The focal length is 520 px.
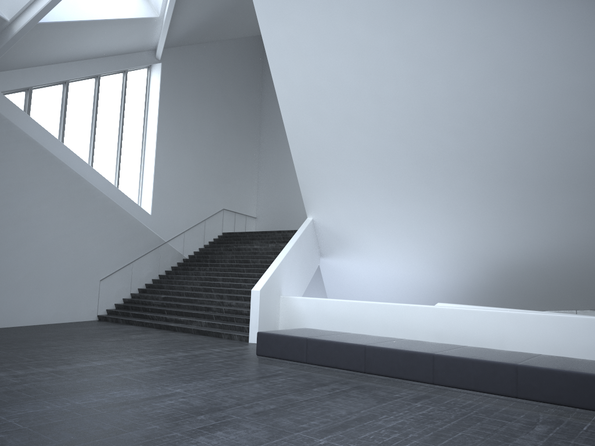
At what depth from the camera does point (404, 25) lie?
10412mm

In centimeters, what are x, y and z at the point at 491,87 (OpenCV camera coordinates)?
(386, -269, 1026)

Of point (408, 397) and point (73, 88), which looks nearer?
point (408, 397)

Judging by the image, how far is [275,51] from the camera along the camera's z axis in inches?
519

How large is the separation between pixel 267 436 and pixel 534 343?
705 centimetres

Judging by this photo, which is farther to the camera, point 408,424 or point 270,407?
point 270,407

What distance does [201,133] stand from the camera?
2226 centimetres

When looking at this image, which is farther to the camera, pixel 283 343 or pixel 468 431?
pixel 283 343

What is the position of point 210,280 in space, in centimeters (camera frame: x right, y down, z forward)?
(-299, 197, 1772)

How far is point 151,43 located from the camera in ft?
60.4

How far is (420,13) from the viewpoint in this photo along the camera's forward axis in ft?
32.9

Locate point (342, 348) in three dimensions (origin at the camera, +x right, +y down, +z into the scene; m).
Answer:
(0.74, 2.05, 8.42)

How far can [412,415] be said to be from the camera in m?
6.17

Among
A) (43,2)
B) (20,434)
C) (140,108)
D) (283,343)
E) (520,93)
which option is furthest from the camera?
(140,108)

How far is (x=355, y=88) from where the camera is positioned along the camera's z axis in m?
12.5

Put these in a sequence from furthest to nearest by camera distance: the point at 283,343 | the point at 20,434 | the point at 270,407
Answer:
the point at 283,343 → the point at 270,407 → the point at 20,434

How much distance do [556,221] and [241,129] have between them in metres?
17.0

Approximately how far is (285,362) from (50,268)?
9.03m

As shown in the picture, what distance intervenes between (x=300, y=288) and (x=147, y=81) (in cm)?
1005

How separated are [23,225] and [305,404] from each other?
10.9 metres

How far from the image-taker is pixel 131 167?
19.0 meters

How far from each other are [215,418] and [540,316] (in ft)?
23.6

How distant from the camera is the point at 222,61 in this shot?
2387cm
